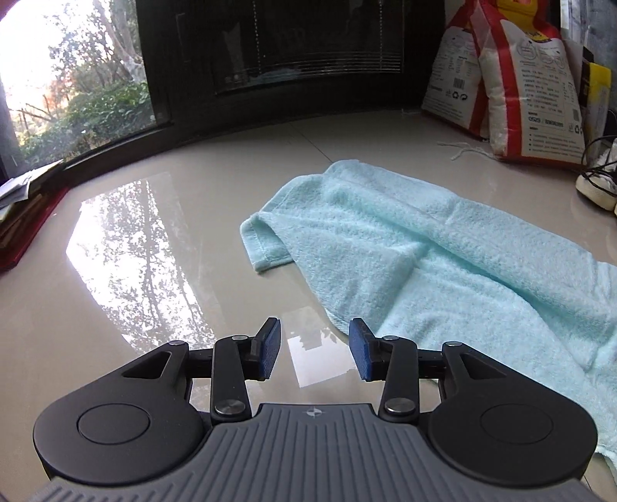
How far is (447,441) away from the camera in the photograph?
0.046m

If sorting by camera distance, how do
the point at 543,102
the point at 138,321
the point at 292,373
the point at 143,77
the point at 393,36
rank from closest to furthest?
1. the point at 292,373
2. the point at 138,321
3. the point at 543,102
4. the point at 143,77
5. the point at 393,36

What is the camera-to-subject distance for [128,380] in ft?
0.202

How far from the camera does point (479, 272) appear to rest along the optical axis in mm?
212

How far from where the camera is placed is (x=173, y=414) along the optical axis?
5.3 centimetres

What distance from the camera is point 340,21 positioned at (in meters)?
0.517

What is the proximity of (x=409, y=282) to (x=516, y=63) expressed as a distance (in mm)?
435

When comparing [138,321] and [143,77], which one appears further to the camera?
[143,77]

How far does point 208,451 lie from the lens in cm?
4.4

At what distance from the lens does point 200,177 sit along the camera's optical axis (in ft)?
1.367

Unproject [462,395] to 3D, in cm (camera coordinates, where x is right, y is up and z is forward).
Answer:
(3.7, -3.6, 6.1)

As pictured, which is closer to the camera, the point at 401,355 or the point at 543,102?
the point at 401,355

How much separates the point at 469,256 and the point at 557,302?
8.6 cm

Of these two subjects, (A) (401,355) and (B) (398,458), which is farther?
(A) (401,355)

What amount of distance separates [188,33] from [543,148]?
0.701 meters

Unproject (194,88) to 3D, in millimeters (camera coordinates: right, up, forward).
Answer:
(-263, 353, 506)

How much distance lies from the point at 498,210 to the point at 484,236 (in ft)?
0.185

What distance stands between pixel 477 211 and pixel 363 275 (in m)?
0.169

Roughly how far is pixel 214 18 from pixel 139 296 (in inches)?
22.22

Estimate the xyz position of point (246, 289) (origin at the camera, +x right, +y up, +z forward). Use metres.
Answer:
(-0.059, -0.029, 0.231)

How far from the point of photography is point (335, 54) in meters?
0.570

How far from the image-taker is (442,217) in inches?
11.14

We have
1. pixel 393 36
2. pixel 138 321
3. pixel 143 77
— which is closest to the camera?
pixel 138 321
